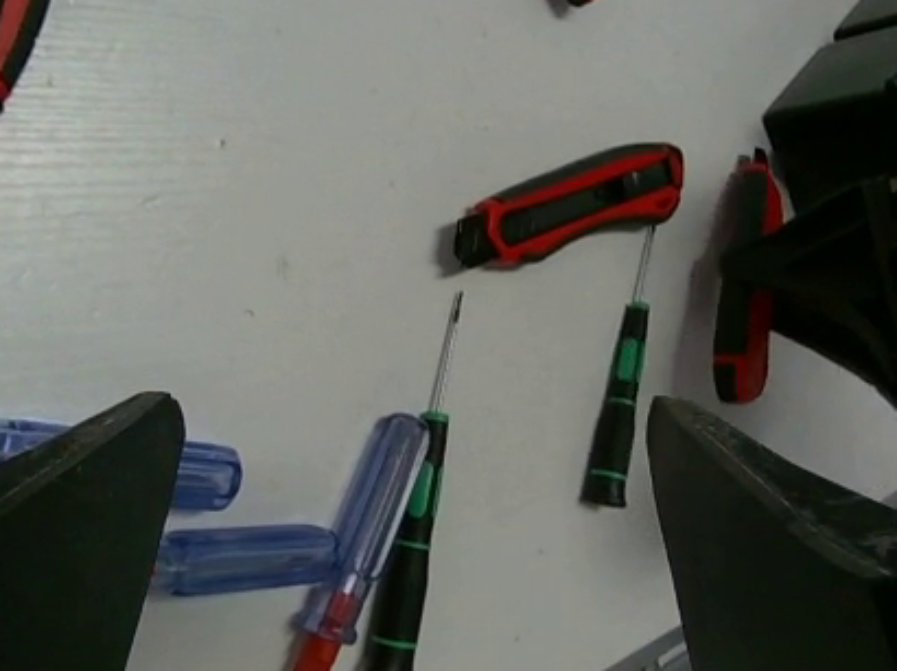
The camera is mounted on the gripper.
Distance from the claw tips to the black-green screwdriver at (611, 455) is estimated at 26.7 cm.
